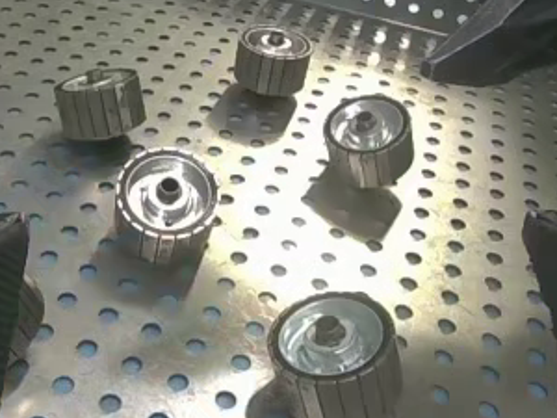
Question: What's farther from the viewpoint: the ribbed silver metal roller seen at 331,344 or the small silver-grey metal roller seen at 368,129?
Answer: small silver-grey metal roller

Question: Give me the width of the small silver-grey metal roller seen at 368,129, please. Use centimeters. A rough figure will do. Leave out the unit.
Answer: 3

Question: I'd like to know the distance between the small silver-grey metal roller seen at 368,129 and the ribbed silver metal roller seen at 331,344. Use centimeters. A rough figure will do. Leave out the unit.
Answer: 12

